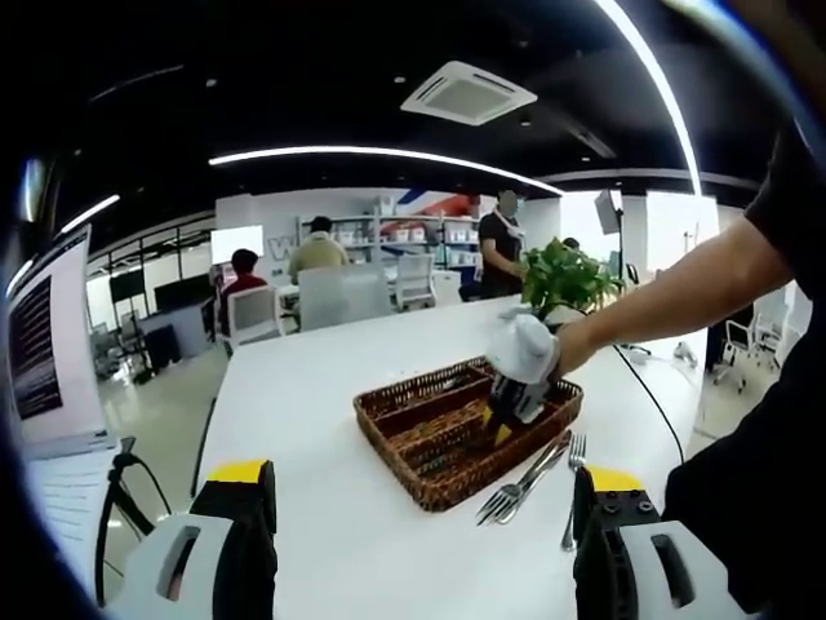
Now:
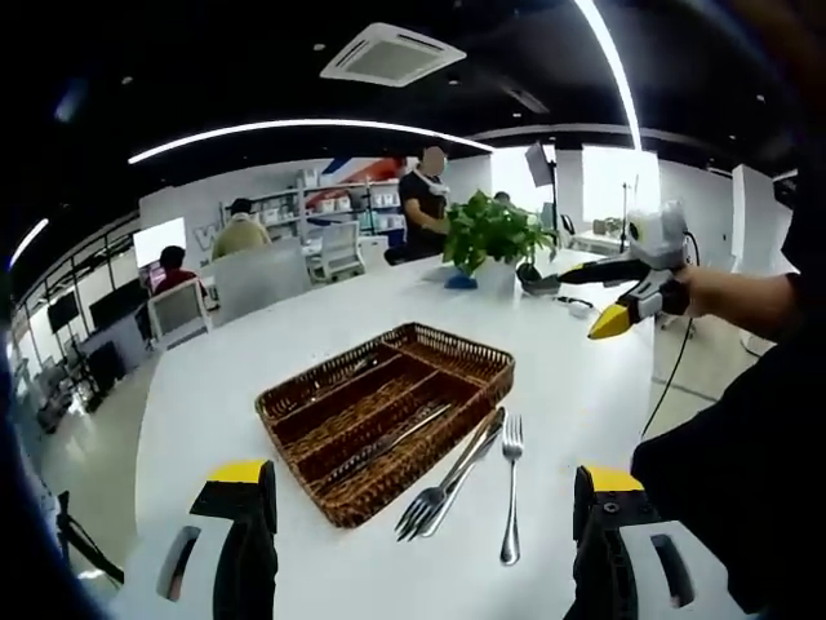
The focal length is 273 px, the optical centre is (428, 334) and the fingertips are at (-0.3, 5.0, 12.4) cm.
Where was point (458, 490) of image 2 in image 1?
[531, 490]
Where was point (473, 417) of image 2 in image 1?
[546, 434]
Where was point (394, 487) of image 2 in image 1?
[478, 481]
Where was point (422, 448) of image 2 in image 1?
[503, 454]
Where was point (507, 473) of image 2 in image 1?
[571, 480]
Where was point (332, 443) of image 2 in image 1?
[424, 443]
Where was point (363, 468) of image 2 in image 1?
[452, 464]
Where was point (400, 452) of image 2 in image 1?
[485, 455]
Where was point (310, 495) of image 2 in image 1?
[403, 481]
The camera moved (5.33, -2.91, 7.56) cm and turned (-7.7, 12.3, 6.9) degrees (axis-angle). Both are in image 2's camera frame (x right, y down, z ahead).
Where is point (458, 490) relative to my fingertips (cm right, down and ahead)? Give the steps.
Same point in image 1: (531, 490)
Lens distortion: too large to triangulate
Depth ≈ 27.5 cm
Right of the camera ≈ 3.5 cm
Down from the camera ≈ 17.8 cm
Offset = (right, down, depth) - fingertips = (3.5, 17.8, 27.5) - (-0.3, 5.0, 12.4) = (3.8, 12.8, 15.1) cm
Between the fingers? no
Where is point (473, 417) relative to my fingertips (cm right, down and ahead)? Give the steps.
Same point in image 1: (546, 434)
Lens distortion: too large to triangulate
Depth ≈ 34.5 cm
Right of the camera ≈ 5.9 cm
Down from the camera ≈ 10.9 cm
Offset = (right, down, depth) - fingertips = (5.9, 10.9, 34.5) - (-0.3, 5.0, 12.4) = (6.2, 5.9, 22.1) cm
Between the fingers? no
